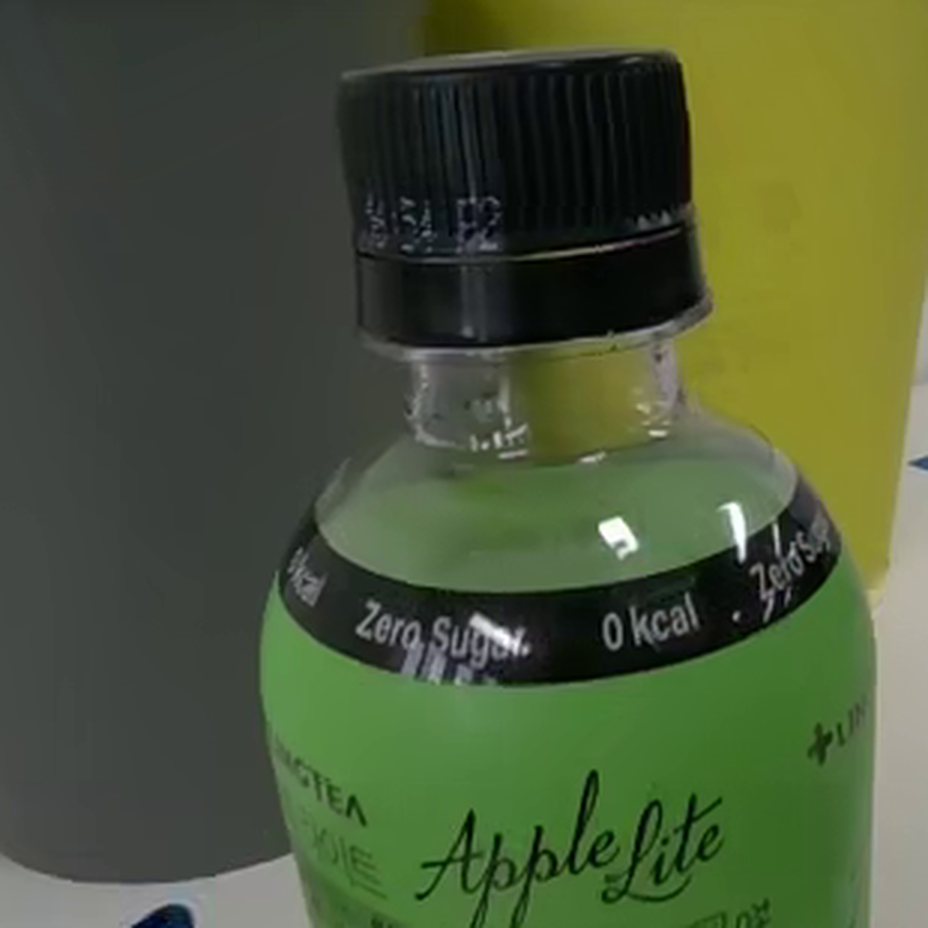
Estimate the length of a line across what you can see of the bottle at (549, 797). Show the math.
Real size ≈ 5.7 cm
Edges: (279, 797), (869, 797)
Apparent size = 869 - 279 = 590 px
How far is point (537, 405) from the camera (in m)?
0.10
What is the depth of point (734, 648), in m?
0.10
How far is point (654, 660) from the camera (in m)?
0.10
